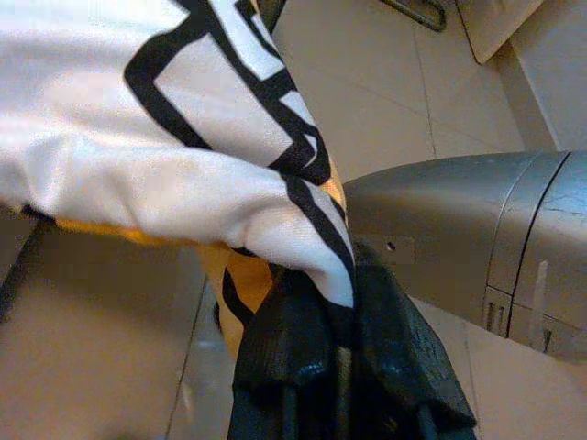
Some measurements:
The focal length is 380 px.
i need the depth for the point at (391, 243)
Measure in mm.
216 mm.
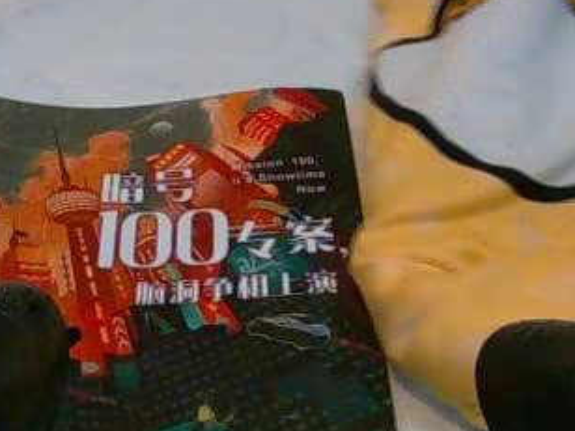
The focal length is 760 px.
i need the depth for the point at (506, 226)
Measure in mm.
235 mm.
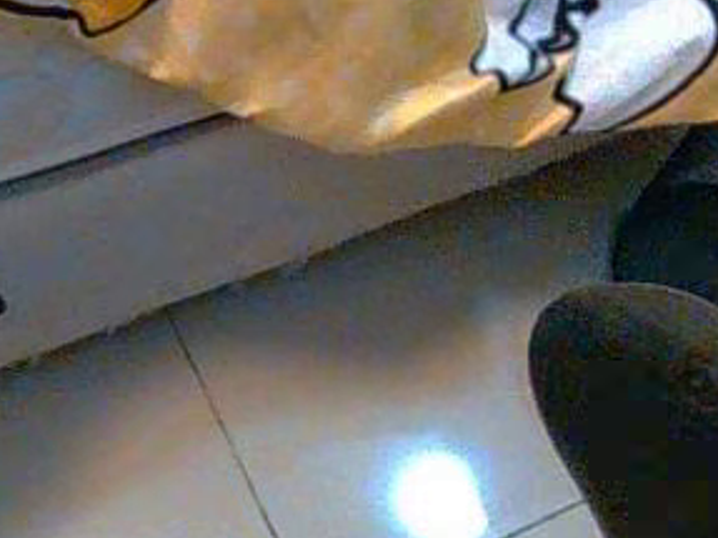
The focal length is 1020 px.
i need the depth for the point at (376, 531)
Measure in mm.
783 mm.
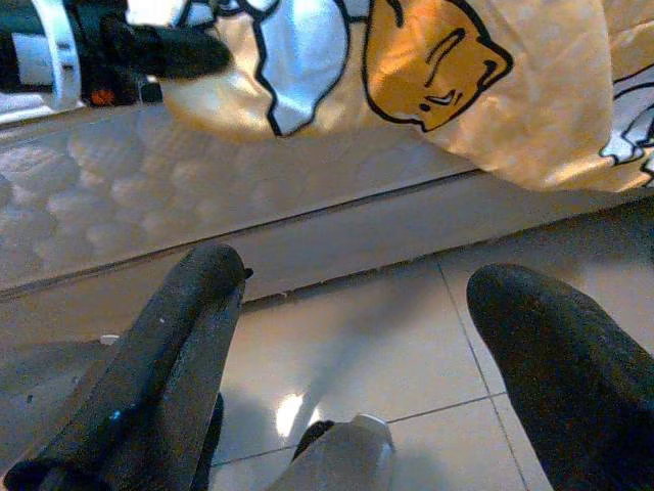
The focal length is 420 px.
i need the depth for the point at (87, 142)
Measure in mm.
376 mm.
